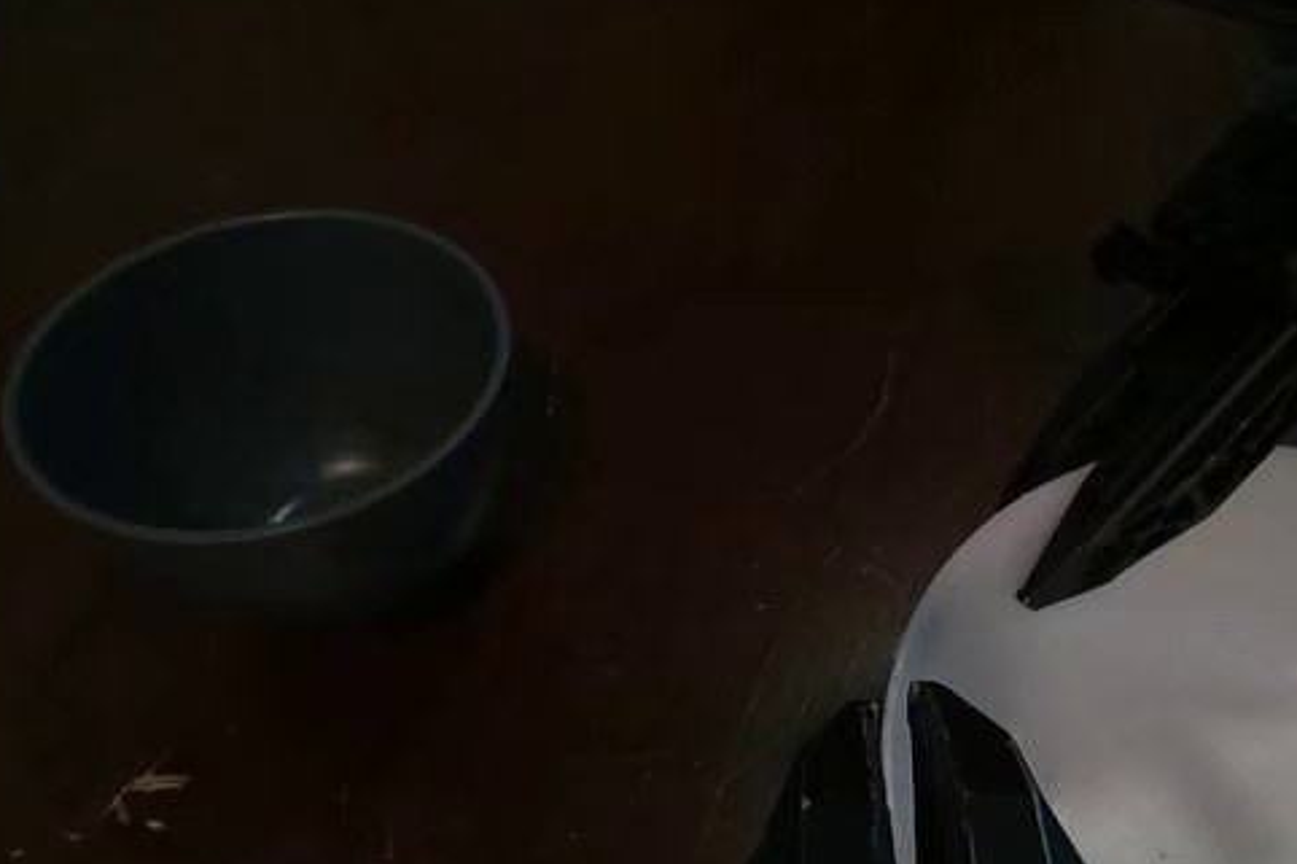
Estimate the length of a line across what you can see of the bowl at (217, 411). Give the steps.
Real span ≈ 9.8 cm
Opposite edges: (6, 411), (493, 411)
Span in the image = 493 - 6 = 487 px
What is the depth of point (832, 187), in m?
0.40
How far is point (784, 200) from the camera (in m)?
0.40
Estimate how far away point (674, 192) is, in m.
0.39
